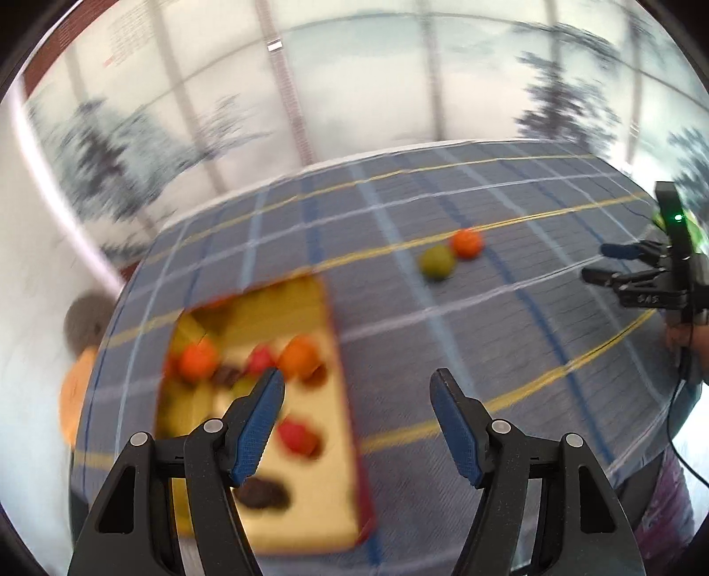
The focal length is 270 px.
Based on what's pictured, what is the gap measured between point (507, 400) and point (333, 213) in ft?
1.176

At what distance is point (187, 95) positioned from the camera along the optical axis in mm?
704

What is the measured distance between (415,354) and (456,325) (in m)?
0.050

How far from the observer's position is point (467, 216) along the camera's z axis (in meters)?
0.359

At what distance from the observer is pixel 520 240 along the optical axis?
12.14 inches

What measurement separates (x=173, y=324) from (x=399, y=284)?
315mm

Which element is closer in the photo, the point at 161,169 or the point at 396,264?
the point at 396,264

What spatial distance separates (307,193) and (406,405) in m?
0.428

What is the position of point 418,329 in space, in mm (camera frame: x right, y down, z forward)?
(60, 28, 256)

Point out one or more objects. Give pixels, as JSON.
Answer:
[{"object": "orange stool", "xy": [75, 399]}, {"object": "round stone", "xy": [87, 321]}]

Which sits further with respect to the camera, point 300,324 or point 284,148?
point 284,148

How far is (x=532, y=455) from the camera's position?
0.061 metres

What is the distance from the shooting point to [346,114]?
0.774 metres

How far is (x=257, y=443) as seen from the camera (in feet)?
0.258

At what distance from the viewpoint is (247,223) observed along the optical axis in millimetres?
465

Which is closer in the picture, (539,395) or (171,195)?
(539,395)

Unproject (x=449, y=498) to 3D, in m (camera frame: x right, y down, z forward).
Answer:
(0.069, 0.146, 0.153)

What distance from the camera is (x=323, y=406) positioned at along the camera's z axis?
223 mm
